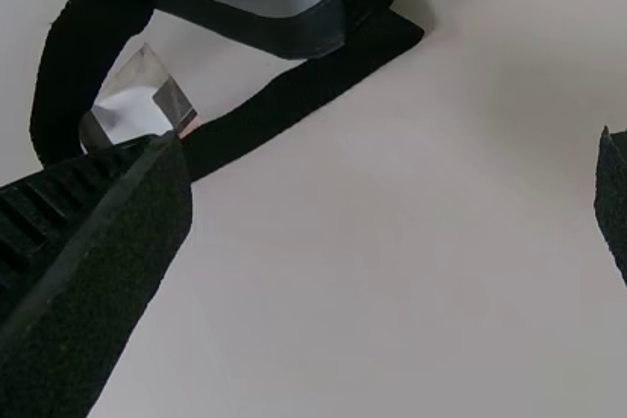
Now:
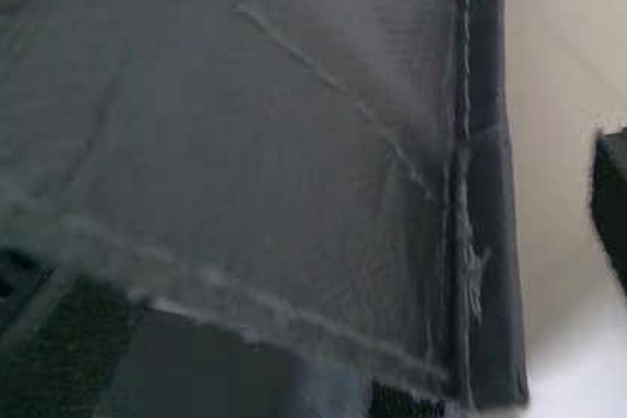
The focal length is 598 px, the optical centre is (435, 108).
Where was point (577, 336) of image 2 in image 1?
out of view
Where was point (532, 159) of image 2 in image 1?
out of view
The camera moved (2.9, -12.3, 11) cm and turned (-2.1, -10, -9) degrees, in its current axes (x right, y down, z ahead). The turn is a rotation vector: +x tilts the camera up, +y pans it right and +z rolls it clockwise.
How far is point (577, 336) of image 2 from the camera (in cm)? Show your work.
Same point in image 1: out of view, so can't triangulate
Depth ≈ 14.1 cm
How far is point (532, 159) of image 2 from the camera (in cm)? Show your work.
Same point in image 1: out of view, so can't triangulate
Depth ≈ 16.3 cm
